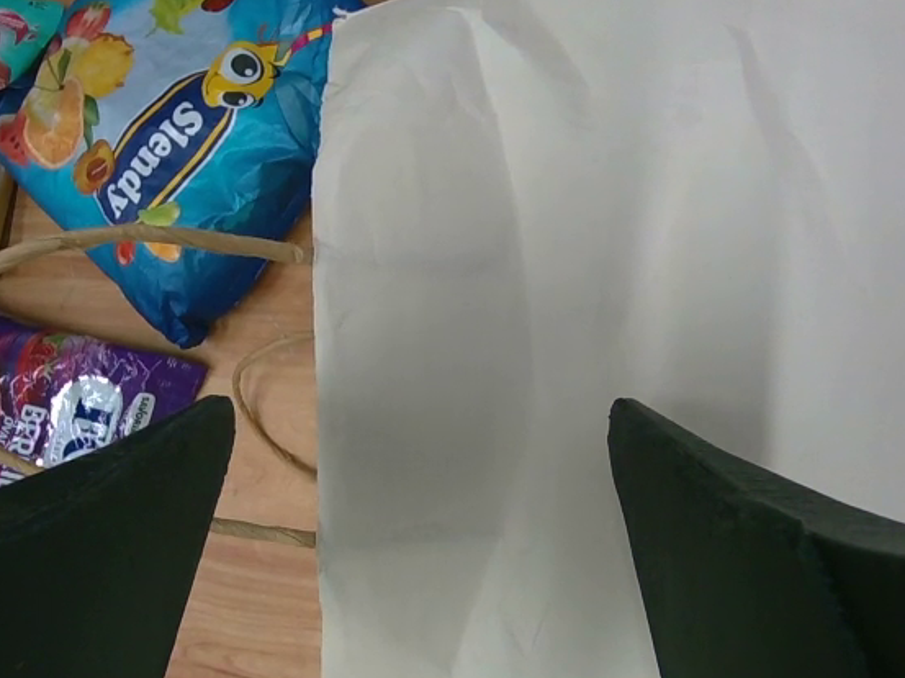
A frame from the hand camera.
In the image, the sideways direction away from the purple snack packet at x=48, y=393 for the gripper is right.
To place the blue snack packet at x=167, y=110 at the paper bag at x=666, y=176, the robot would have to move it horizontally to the right in the image.
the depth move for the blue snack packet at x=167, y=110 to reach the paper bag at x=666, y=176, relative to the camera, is closer
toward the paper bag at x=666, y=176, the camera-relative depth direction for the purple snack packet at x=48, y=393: closer
